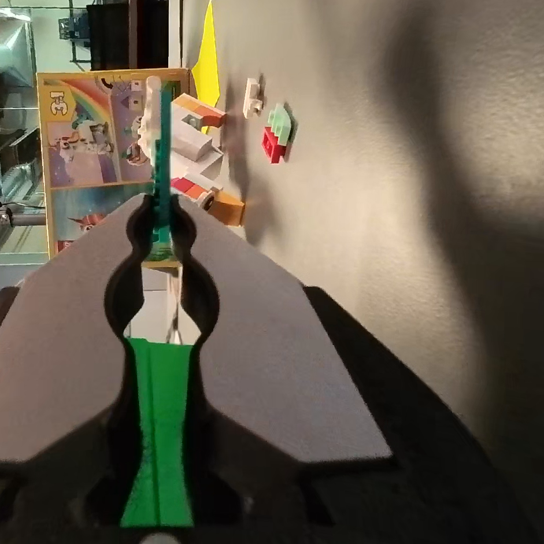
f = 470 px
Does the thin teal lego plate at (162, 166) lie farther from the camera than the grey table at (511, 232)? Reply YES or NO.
YES
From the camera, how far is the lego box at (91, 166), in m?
I'd estimate 0.416 m.
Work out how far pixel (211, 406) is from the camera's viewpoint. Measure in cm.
Looks like 7.3 cm.
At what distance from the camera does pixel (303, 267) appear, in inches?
Depth: 6.7 in.
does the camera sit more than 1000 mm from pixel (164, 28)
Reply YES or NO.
YES
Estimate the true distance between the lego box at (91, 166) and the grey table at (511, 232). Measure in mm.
Approximately 405 mm.
